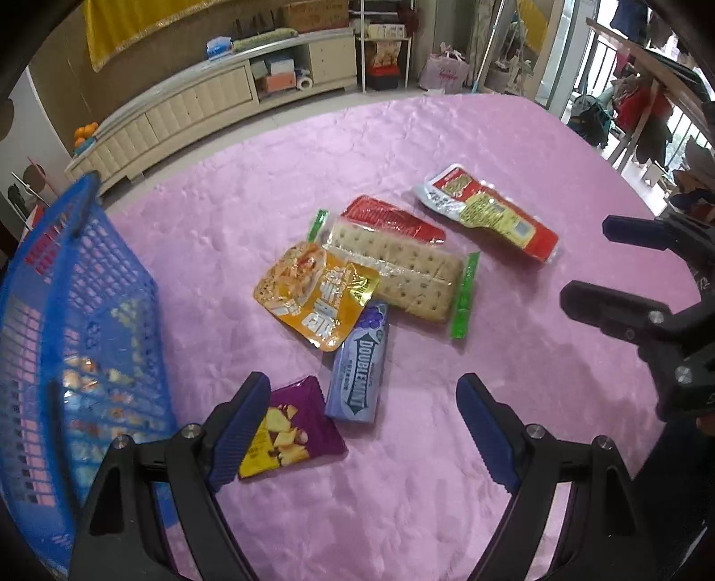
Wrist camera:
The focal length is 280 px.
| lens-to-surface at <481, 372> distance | 17.4 cm |
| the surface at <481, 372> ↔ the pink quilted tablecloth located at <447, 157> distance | 24.3 cm |
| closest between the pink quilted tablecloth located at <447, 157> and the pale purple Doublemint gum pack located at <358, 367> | the pale purple Doublemint gum pack |
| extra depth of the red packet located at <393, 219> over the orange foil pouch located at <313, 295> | 3.3 cm |
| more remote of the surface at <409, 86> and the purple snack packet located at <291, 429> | the surface at <409, 86> |
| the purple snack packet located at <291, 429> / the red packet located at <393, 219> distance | 17.4 cm |
